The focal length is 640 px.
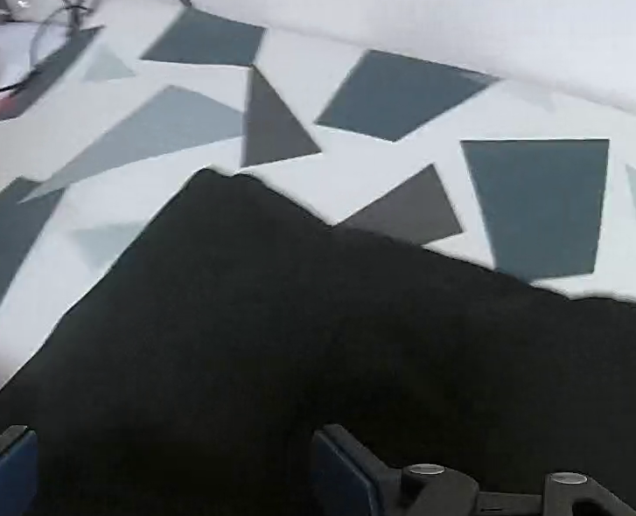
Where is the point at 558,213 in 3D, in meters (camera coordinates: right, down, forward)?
(0.153, -0.028, 0.396)

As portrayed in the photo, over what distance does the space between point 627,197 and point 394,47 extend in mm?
229

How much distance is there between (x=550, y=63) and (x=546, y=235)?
0.528ft

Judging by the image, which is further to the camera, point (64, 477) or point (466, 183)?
point (466, 183)

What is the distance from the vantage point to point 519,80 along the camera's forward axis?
49.1 centimetres

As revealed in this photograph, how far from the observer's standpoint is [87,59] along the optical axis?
1.850ft

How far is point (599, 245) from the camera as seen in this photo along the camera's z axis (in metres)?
0.38

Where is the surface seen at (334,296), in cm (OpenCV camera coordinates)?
(0.9, 2.0, 34.6)

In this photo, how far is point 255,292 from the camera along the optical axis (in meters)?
0.35

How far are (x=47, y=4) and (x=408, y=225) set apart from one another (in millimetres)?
496

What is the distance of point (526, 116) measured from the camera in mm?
462

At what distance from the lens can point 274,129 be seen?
467 mm

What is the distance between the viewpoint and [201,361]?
0.32 m

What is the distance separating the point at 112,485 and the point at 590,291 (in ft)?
0.90

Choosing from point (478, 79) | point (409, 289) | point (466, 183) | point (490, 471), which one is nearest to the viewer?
point (490, 471)

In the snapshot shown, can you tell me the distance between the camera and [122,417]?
11.69 inches

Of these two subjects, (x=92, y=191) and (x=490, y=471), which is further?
(x=92, y=191)

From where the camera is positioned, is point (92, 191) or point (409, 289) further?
point (92, 191)

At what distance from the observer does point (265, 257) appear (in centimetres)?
36.7

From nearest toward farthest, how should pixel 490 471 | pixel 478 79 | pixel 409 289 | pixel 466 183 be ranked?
1. pixel 490 471
2. pixel 409 289
3. pixel 466 183
4. pixel 478 79

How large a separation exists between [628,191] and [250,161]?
26.0 cm

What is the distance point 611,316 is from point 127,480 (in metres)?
0.26

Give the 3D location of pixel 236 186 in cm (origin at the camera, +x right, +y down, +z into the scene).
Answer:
(-5.0, -4.5, 41.1)
